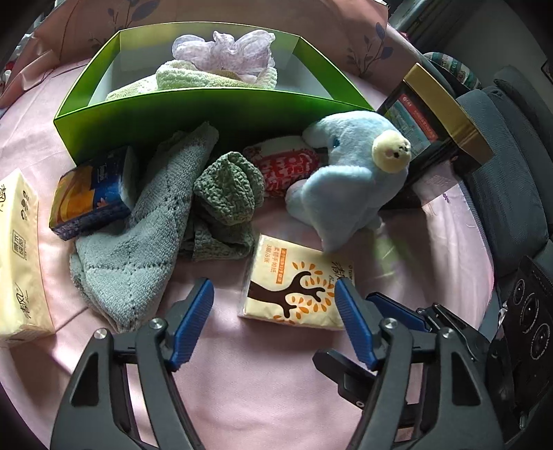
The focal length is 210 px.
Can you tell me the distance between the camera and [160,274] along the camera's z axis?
3.94 inches

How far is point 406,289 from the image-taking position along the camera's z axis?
0.604ft

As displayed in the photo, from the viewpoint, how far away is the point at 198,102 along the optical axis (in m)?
0.113

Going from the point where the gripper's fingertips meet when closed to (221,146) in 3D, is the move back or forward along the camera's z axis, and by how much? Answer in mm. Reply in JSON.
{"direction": "forward", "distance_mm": 31}

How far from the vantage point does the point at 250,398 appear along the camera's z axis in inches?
4.11

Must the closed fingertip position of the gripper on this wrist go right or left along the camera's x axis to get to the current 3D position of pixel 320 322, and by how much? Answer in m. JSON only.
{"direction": "right", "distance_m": 0.027}

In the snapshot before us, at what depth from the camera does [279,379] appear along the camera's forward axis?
0.116 meters

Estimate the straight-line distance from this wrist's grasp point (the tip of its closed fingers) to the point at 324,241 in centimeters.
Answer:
4.1

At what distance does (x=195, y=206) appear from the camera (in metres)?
0.123

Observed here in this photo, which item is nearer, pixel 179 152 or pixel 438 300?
pixel 179 152

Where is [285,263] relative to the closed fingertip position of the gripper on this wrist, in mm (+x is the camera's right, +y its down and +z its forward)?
(5, -12, -2)

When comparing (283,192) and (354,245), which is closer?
(283,192)

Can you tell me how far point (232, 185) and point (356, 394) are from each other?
12.7 cm

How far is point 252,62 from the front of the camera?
171 millimetres

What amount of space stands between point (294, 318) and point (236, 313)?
0.125 feet

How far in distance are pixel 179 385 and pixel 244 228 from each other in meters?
0.113

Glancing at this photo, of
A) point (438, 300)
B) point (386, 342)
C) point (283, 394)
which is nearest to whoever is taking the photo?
point (386, 342)

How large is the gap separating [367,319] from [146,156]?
6.95 inches

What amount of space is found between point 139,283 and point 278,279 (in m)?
0.079

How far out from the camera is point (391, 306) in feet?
0.445

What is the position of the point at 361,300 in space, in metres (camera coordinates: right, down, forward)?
(0.041, 0.036, 0.092)

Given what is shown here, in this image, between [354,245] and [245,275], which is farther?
[354,245]

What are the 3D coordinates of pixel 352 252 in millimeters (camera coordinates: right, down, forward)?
(67, 23, 179)

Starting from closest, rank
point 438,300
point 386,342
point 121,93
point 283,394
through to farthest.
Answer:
point 386,342 → point 283,394 → point 121,93 → point 438,300

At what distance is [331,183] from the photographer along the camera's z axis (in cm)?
11.6

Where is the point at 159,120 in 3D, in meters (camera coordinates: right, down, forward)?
(-0.078, -0.070, 0.112)

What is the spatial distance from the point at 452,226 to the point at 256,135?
0.362 meters
